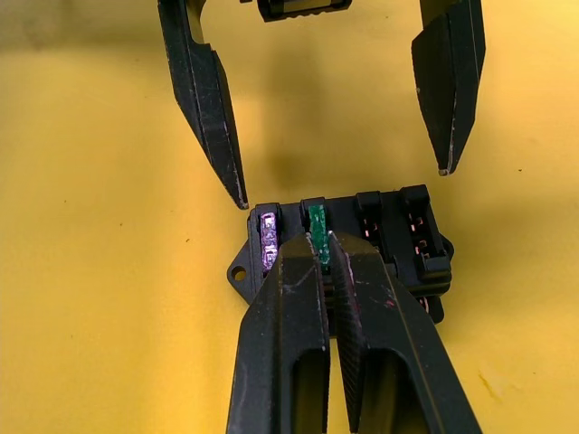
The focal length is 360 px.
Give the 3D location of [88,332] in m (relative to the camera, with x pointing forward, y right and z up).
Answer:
(0.127, -0.073, -0.043)

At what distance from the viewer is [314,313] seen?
0.213ft

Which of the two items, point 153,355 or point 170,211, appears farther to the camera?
point 170,211

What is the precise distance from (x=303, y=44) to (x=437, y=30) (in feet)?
0.26

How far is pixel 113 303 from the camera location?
0.430 ft

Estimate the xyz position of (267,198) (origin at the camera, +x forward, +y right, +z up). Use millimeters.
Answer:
(148, -10, 6)

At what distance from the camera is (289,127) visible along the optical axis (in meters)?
0.16

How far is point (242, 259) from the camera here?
13.5cm

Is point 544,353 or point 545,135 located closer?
point 544,353

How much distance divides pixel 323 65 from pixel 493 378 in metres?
0.15

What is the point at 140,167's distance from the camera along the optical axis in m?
0.16

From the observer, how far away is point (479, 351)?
0.12 metres

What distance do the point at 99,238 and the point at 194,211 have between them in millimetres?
39

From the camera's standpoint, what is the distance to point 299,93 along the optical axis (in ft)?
0.56

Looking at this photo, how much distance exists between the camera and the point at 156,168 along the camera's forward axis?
0.15 meters

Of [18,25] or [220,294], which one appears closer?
[220,294]

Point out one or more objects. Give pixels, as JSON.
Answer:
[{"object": "green fuse", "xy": [317, 231]}]

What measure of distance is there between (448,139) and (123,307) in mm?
130
